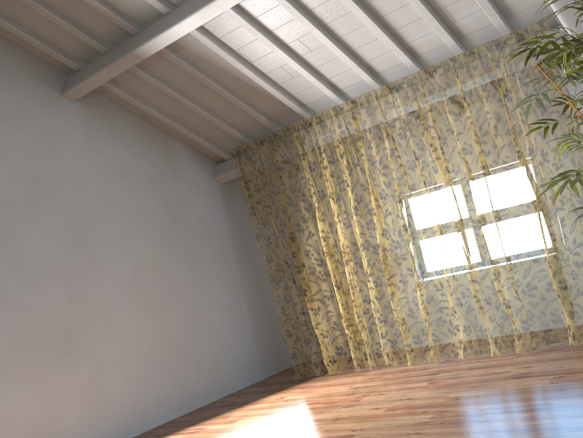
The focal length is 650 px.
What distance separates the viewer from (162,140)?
23.2 ft

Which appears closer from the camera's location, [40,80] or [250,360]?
[40,80]

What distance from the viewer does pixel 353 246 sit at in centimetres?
1602

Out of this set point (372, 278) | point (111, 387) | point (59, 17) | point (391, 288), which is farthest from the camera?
point (391, 288)

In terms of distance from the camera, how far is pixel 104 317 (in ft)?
19.6

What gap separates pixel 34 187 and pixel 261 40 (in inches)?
93.5

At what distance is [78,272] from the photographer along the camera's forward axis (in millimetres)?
5887

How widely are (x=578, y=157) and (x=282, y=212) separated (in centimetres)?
813

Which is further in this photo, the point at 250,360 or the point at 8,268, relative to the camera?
the point at 250,360

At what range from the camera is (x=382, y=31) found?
541cm

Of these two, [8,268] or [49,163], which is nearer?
[8,268]

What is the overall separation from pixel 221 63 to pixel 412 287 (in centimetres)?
988

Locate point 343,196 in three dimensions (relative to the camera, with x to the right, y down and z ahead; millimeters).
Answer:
(1304, -575, 16109)

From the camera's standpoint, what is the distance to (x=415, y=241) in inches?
579

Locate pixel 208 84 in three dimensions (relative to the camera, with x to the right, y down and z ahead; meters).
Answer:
(-0.80, -1.29, 6.21)

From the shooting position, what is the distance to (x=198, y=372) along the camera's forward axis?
6.69 metres

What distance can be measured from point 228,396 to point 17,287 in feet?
8.20

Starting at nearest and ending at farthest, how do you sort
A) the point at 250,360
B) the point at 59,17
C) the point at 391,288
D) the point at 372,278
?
the point at 59,17
the point at 250,360
the point at 372,278
the point at 391,288

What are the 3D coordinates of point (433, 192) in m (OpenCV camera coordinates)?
(3.18, -0.59, 14.33)

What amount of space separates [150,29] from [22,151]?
157 centimetres

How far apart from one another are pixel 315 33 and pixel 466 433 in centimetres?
343

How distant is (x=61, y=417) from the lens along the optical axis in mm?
5446

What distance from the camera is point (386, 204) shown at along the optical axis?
15.0 m
